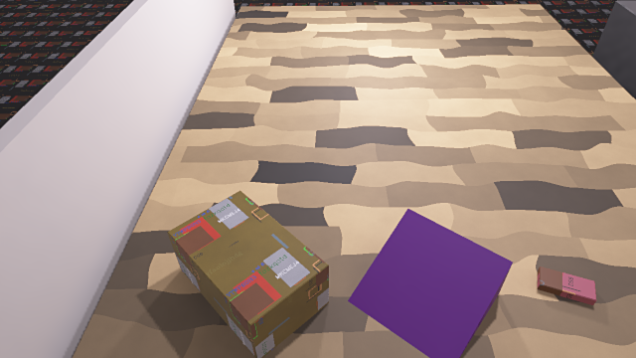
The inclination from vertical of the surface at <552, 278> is 90 degrees.
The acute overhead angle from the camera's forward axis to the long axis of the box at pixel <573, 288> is 67 degrees.
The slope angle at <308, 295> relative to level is 90 degrees.
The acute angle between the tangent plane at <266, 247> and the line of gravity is 90 degrees.
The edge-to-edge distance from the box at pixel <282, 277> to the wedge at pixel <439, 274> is 1.9 centimetres.
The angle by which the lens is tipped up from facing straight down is 49 degrees.
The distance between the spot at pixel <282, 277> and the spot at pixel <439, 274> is 15.9 centimetres.
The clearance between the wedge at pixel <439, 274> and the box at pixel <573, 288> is 4.0 centimetres.
